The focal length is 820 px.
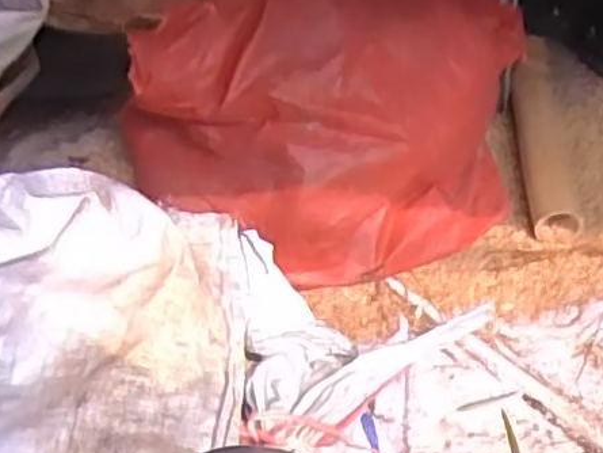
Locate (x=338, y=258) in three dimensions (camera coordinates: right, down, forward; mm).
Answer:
(51, 43, 1089)

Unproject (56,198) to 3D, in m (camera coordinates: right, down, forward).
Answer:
(-0.228, -0.023, 0.831)

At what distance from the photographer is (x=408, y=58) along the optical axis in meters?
1.087

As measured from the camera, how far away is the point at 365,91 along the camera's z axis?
3.520 feet

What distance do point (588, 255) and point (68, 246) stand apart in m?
0.737

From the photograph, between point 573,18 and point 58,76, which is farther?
point 573,18

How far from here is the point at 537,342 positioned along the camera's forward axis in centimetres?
104.3

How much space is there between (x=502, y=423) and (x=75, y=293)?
20.02 inches

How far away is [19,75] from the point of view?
3.749ft

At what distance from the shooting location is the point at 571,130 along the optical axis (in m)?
1.405

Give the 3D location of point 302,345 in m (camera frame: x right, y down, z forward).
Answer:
(0.003, 0.111, 0.761)

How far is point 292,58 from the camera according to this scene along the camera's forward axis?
98.1 cm

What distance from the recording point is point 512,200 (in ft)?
4.097

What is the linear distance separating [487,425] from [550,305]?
232 millimetres

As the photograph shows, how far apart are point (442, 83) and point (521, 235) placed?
263mm

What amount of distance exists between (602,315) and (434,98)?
1.223 ft

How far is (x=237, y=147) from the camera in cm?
111.9

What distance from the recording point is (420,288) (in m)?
1.130

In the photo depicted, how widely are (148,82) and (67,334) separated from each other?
1.283 feet
